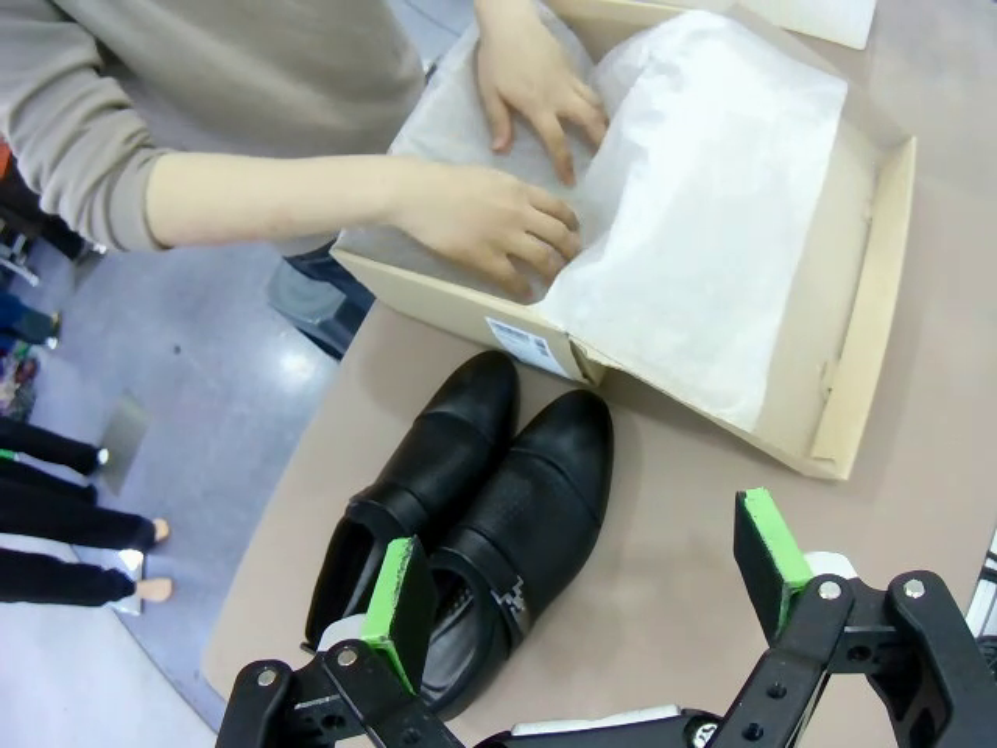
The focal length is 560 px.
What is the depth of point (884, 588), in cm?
33.7
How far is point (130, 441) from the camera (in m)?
1.854
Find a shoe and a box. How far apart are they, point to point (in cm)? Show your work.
Shoe: pixel (521, 544), depth: about 37.1 cm
Box: pixel (829, 354), depth: about 39.9 cm
Offset across the image: about 28.1 cm
Depth offset = 39.9 - 37.1 = 2.8 cm
Straight-line distance = sqrt(offset across the image^2 + depth offset^2) = sqrt(28.1^2 + 2.8^2) = 28.2 cm
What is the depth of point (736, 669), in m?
0.356
